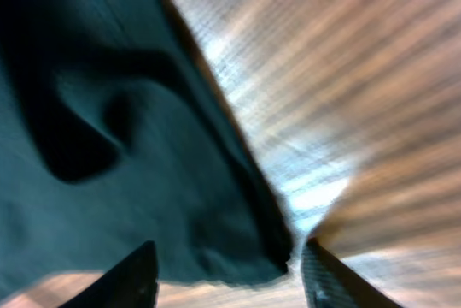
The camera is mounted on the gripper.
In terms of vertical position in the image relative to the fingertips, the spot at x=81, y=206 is further up.
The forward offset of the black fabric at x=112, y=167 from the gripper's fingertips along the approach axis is 18 millimetres.
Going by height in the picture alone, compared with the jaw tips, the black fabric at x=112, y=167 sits higher.
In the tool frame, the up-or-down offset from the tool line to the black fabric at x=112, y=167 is 24 millimetres up.
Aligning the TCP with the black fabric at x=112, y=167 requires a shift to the left.
